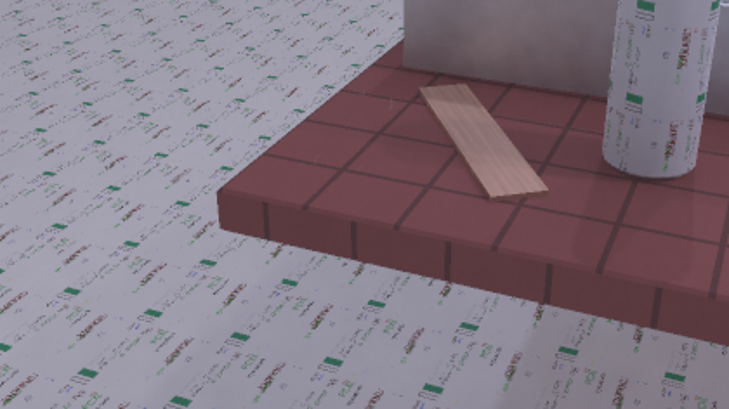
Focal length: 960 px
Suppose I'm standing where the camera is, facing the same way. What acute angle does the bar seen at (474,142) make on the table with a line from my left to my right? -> about 78 deg
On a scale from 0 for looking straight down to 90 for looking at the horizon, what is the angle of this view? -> about 60 deg
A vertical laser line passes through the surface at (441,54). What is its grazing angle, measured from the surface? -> about 0 deg
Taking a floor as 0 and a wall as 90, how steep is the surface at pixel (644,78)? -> about 90 deg
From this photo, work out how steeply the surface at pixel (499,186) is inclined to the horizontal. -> about 1 deg
